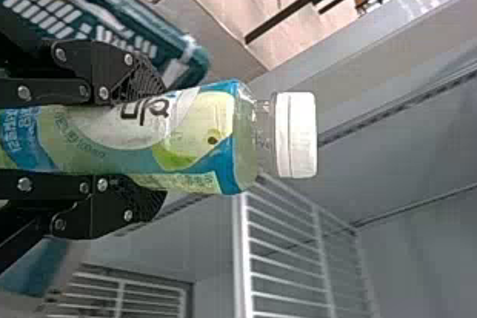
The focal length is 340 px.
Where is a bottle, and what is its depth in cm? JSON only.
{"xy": [191, 140], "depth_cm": 14.3}
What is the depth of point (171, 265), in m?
0.691
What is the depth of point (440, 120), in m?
0.365
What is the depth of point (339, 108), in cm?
33.4
